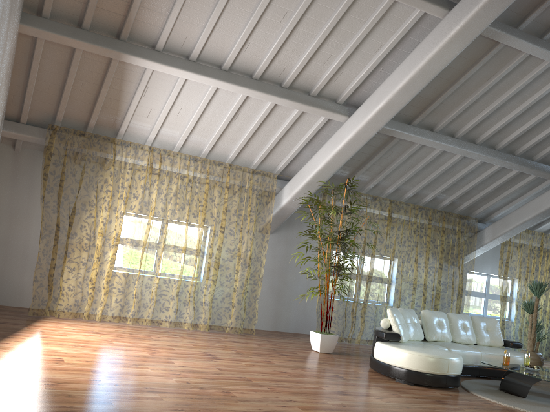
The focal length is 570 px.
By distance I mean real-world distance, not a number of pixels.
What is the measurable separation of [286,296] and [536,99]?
16.6ft

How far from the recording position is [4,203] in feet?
26.9

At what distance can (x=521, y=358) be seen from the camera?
26.1 ft

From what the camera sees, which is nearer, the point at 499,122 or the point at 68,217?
the point at 499,122

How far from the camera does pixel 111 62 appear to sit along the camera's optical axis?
6902 millimetres

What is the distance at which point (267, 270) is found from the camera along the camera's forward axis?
32.8ft

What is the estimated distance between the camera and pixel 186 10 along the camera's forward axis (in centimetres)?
638

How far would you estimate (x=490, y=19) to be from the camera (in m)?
6.07

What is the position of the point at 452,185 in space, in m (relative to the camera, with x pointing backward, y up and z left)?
(-10.16, 0.36, -3.13)

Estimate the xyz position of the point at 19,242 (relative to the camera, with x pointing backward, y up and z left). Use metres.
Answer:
(-8.26, -0.53, 3.71)

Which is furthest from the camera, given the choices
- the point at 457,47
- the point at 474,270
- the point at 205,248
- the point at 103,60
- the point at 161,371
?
the point at 205,248

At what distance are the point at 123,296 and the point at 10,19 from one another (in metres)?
11.2

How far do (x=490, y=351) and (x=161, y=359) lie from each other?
459cm

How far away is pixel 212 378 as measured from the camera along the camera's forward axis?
523 centimetres

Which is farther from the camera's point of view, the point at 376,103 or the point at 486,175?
the point at 486,175

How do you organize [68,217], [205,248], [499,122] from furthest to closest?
[68,217] > [205,248] > [499,122]

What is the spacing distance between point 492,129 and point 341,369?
174 inches

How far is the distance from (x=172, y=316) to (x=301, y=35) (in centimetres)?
886

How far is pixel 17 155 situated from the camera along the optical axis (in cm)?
829

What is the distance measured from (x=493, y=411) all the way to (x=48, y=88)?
6.36 metres

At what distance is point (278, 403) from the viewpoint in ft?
15.2

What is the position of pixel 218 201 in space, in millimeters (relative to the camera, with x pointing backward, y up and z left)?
(-14259, 121, 1402)

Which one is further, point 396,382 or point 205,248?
point 205,248
